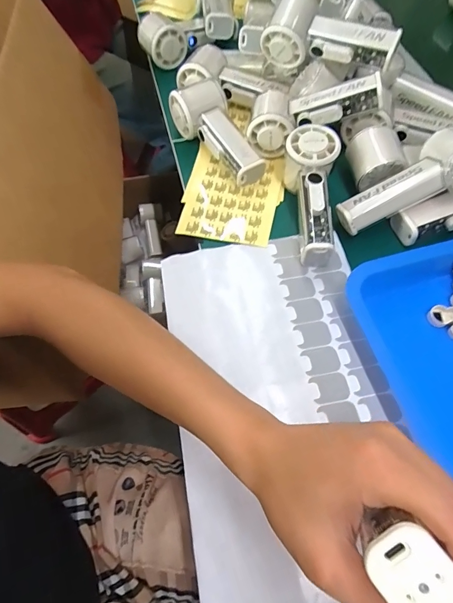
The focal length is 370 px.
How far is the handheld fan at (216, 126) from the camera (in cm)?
44.9
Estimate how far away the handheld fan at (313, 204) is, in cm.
39.5
